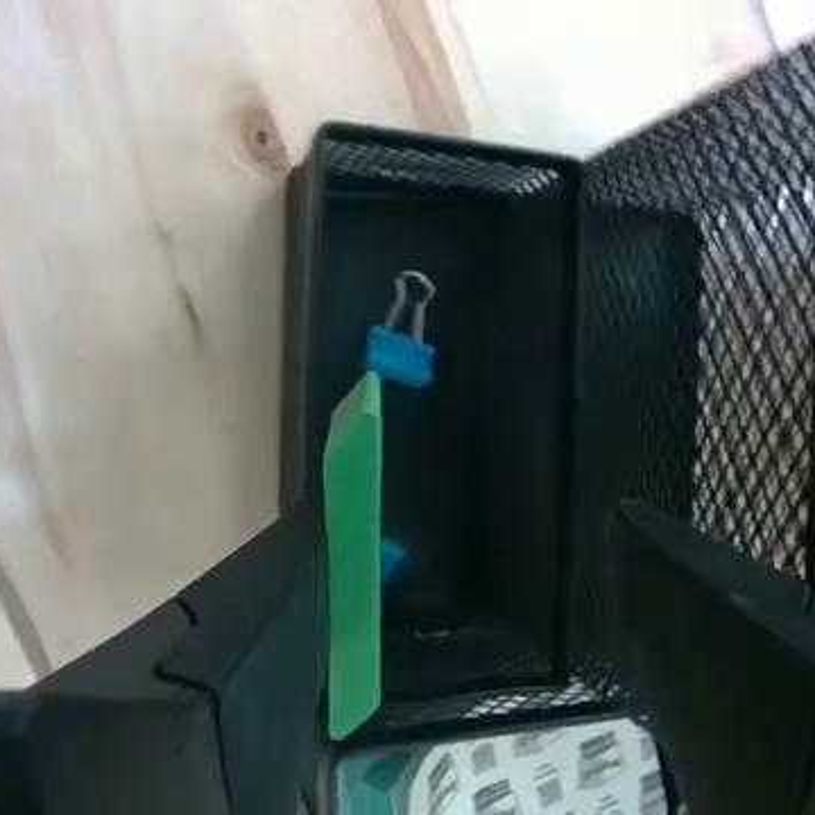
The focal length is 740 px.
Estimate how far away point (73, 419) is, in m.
0.15
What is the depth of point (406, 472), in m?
0.17
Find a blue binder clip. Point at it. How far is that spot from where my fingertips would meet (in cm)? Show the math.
Where the fingertips would meet: pixel (487, 530), depth ≈ 10.9 cm
Blue binder clip: pixel (392, 352), depth ≈ 16.0 cm
Forward = object depth - fingertip depth = 16.0 - 10.9 = 5.1 cm
Right of the fingertips ≈ -1.5 cm
Down from the fingertips ≈ -3.0 cm
Total distance = √(forward² + right² + down²) = √(5.1² + (-1.5)² + (-3.0)²) = 6.1 cm
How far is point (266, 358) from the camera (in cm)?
16.0
